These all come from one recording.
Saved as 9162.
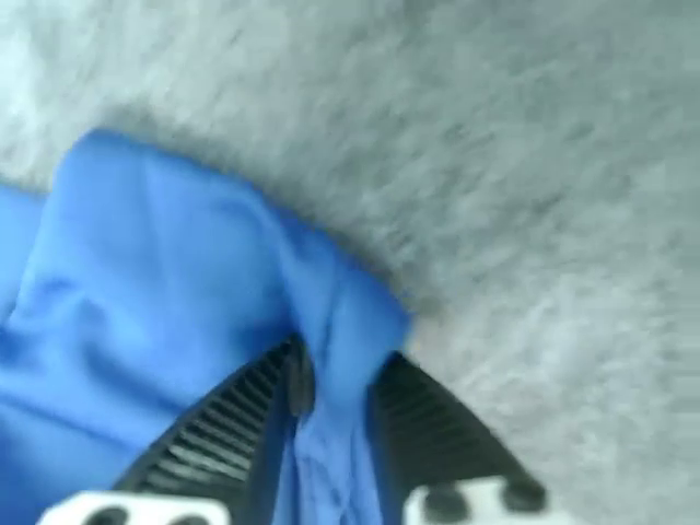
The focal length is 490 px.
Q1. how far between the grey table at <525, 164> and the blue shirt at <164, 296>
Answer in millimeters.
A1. 91 millimeters

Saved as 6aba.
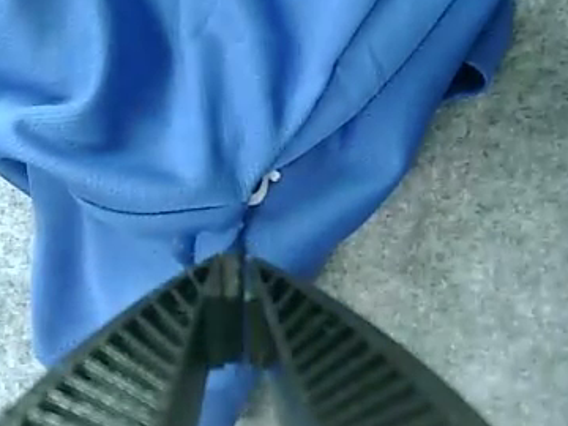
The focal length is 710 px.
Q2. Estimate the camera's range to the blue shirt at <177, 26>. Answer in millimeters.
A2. 187 millimeters

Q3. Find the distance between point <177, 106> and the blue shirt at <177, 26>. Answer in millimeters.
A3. 23 millimeters

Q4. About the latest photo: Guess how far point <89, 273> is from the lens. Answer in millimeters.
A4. 224 millimeters

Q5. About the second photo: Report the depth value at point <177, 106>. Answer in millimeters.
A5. 181 millimeters

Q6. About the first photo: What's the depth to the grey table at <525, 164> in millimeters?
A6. 115 millimeters

